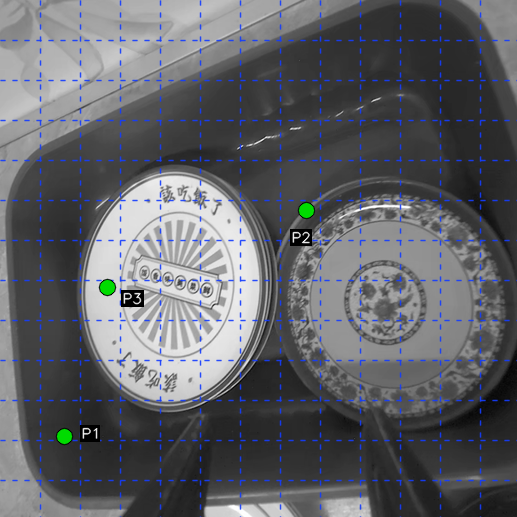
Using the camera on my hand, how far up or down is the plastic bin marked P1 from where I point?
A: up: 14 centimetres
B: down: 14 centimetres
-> B
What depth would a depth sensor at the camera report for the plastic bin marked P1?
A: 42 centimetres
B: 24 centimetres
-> B
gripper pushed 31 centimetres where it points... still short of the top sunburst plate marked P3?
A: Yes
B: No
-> B
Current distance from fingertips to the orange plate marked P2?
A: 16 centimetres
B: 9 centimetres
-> A
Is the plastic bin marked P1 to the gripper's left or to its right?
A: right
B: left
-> B
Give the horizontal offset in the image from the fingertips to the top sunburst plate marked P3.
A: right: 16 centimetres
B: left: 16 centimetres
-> B
